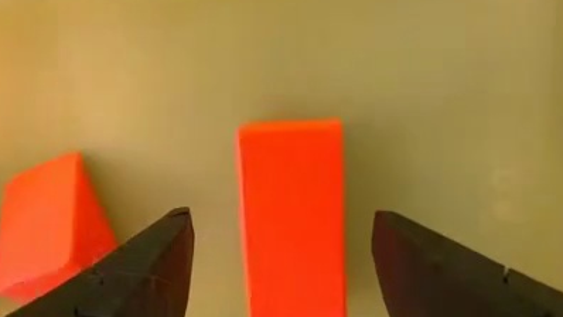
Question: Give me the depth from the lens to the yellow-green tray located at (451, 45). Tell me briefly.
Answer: The depth is 130 millimetres.

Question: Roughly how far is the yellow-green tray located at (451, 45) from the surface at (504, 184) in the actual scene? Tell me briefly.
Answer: About 42 millimetres apart.

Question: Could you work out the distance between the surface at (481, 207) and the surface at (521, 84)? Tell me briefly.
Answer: 36 millimetres or so.

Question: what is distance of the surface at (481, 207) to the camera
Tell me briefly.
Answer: The depth is 138 millimetres.

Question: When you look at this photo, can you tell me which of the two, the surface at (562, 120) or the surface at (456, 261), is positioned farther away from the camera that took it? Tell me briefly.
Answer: The surface at (562, 120) is the farther one.

